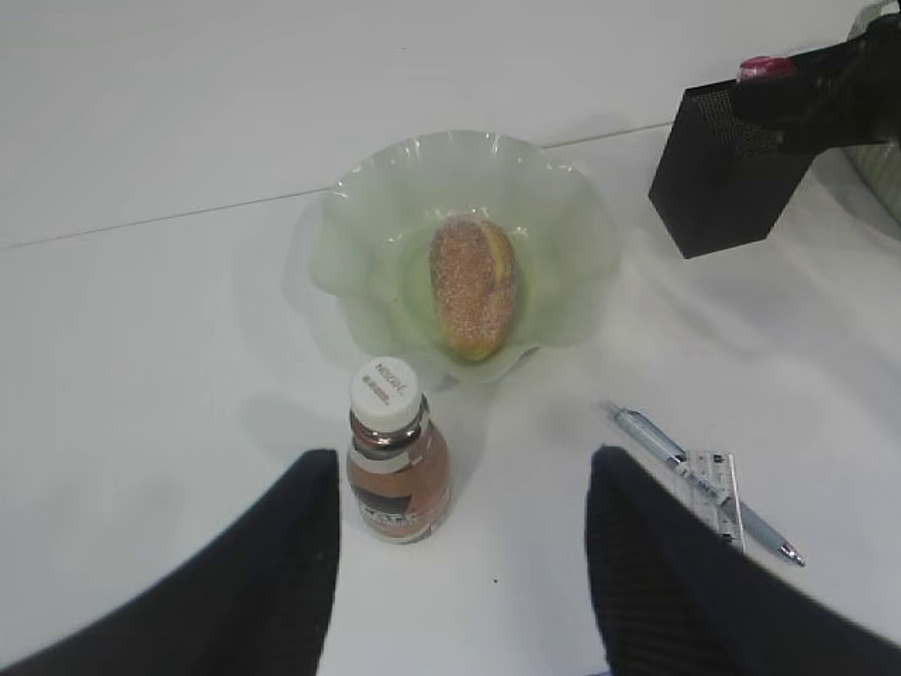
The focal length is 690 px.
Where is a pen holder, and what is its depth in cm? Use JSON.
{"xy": [724, 183], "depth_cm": 47.7}
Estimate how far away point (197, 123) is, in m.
0.64
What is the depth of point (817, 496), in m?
0.44
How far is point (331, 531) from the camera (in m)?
0.11
